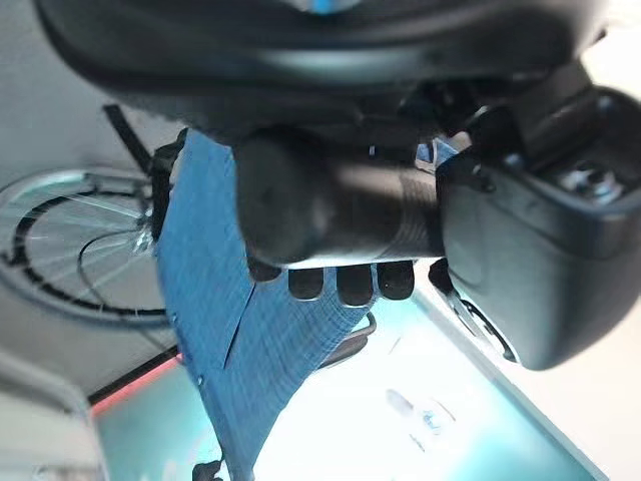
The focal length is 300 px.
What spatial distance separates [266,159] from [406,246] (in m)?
0.045

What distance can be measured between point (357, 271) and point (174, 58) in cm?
11.7

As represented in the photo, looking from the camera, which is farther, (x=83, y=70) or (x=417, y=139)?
(x=417, y=139)

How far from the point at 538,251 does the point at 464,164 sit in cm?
2.3

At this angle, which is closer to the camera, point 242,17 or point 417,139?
point 242,17

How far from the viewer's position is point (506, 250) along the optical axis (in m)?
0.065

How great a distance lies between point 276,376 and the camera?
29.0cm

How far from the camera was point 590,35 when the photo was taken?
0.042 meters

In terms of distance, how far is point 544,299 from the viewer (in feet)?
0.220

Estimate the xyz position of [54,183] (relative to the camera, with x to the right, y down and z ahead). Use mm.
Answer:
(-607, -148, 653)

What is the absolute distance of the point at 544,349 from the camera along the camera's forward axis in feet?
0.252

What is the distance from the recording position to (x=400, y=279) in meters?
0.148

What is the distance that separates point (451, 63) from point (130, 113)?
0.822 m

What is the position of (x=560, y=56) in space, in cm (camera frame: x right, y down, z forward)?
(3.2, -2.8, 4.3)

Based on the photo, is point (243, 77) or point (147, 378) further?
point (147, 378)

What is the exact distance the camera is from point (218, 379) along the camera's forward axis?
431mm

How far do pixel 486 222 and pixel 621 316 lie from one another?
0.040m

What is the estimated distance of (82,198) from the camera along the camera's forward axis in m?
0.679

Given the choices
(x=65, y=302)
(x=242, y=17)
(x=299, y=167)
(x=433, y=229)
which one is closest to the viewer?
(x=242, y=17)

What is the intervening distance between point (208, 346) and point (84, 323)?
23.2 centimetres

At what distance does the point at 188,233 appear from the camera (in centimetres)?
49.0

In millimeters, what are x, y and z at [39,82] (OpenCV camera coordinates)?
(-534, -307, 537)

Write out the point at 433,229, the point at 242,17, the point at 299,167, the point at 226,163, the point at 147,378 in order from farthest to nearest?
the point at 147,378
the point at 226,163
the point at 433,229
the point at 299,167
the point at 242,17
